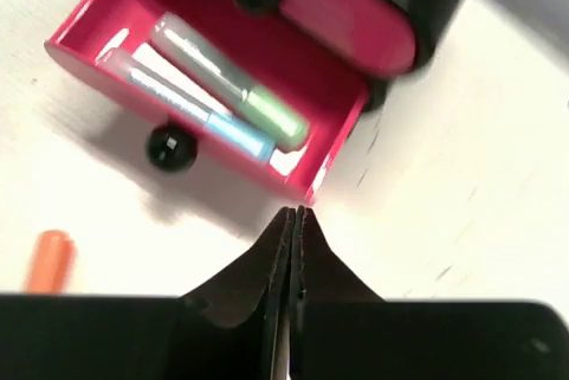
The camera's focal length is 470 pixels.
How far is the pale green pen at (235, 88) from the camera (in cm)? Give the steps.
Actual span: about 11.8 cm
Edges: (156, 24), (303, 143)
Span in pixels = sqrt((303 - 156)^2 + (143 - 24)^2) = 189 px
Distance = focal length * actual span / span in pixels = 470 * 11.8 / 189 = 29.3 cm
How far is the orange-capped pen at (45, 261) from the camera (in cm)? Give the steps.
Actual span: about 2.3 cm
Edges: (32, 258), (69, 269)
Span in pixels = sqrt((69 - 32)^2 + (269 - 258)^2) = 39 px
Distance = focal length * actual span / span in pixels = 470 * 2.3 / 39 = 27.7 cm
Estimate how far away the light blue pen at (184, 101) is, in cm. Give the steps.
Actual span: about 11.4 cm
Edges: (107, 55), (271, 154)
Span in pixels = sqrt((271 - 107)^2 + (154 - 55)^2) = 192 px
Distance = focal length * actual span / span in pixels = 470 * 11.4 / 192 = 27.9 cm
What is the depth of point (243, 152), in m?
0.270
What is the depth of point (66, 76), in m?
0.345
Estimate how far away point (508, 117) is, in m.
0.465
